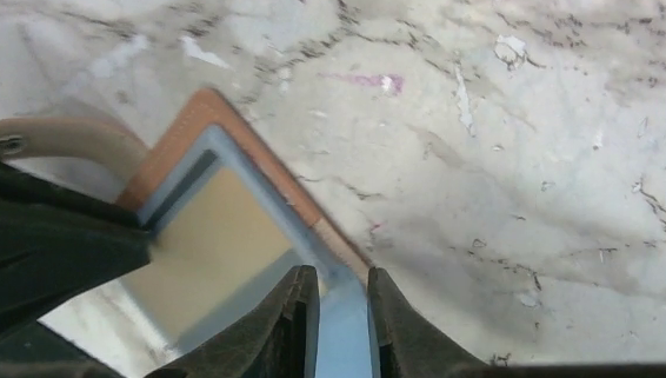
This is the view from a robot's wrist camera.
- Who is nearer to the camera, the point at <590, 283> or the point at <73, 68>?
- the point at <590, 283>
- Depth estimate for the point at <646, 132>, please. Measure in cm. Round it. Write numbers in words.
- twelve centimetres
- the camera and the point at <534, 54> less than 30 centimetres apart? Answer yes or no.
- yes
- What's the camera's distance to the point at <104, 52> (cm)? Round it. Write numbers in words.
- nineteen centimetres
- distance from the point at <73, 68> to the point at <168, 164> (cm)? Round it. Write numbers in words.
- five centimetres
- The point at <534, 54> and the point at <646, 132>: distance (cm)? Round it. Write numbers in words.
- three centimetres
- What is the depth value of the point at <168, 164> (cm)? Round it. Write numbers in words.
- nineteen centimetres
